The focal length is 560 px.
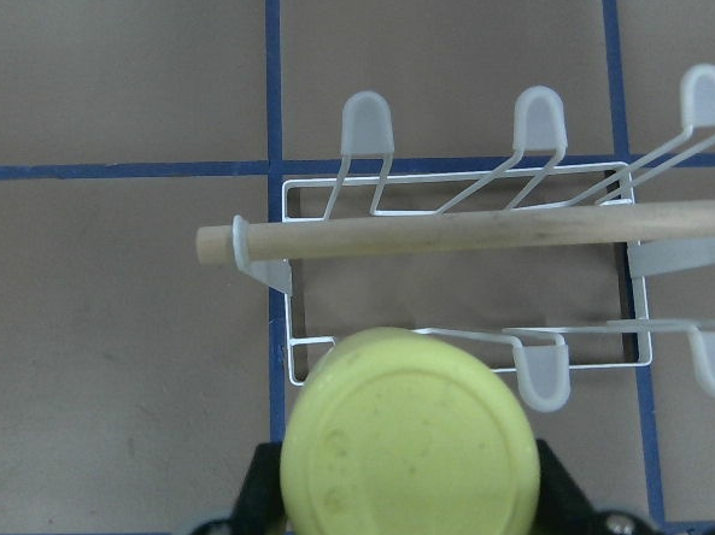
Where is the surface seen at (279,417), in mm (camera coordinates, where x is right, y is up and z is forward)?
(-50, -96, 357)

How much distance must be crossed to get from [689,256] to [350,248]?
0.21m

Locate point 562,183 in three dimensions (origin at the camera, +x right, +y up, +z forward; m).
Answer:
(0.138, 0.056, 0.372)

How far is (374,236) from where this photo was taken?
0.635 feet

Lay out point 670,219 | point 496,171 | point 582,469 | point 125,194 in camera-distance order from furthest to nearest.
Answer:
point 125,194, point 582,469, point 496,171, point 670,219

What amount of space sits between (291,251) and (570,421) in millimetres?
248

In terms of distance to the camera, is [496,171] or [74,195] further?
[74,195]

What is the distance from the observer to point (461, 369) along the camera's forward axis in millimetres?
133

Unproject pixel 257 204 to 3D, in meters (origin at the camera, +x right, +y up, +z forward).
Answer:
(-0.067, 0.042, 0.372)

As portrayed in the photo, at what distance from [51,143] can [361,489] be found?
352 millimetres

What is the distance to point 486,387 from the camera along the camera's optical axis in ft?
0.44

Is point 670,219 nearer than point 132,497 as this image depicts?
Yes

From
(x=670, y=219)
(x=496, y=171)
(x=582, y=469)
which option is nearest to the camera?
(x=670, y=219)

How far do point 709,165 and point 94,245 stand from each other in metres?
0.42

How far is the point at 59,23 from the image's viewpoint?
38.8 cm

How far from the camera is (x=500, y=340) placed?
342 millimetres

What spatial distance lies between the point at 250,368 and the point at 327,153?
0.15 m

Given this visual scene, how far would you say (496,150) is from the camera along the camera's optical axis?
0.38 metres

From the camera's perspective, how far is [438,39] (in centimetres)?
38.5

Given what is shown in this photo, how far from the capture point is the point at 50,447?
0.36 meters

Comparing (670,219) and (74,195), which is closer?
(670,219)

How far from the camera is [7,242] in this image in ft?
1.22

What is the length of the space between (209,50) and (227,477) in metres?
0.29
